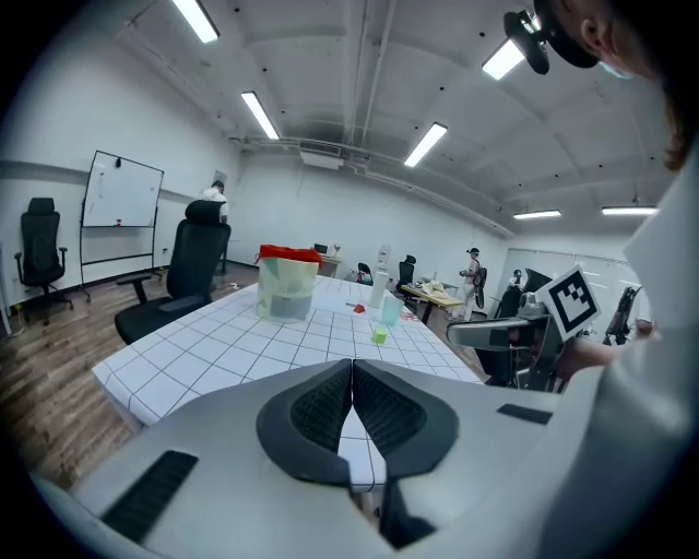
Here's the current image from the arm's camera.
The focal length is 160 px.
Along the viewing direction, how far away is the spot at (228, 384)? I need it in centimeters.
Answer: 20.5 centimeters.
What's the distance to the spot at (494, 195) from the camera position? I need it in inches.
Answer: 144.6 inches.
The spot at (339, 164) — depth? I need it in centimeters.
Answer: 332.0 centimeters.
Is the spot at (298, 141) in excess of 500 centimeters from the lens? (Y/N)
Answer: N.
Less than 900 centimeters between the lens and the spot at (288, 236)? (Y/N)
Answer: Y.
